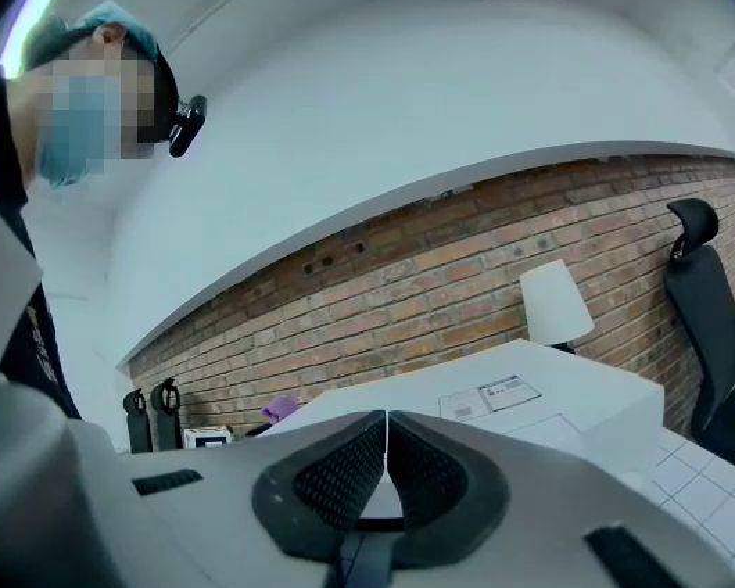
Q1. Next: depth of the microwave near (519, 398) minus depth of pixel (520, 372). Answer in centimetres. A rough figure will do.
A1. about -5 centimetres

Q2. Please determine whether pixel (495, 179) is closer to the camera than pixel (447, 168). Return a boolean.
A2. false

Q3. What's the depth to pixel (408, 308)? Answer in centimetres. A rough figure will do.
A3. about 60 centimetres

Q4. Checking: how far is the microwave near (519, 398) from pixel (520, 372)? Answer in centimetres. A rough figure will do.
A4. about 7 centimetres

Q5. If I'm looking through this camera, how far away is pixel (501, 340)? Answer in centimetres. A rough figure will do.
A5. about 51 centimetres

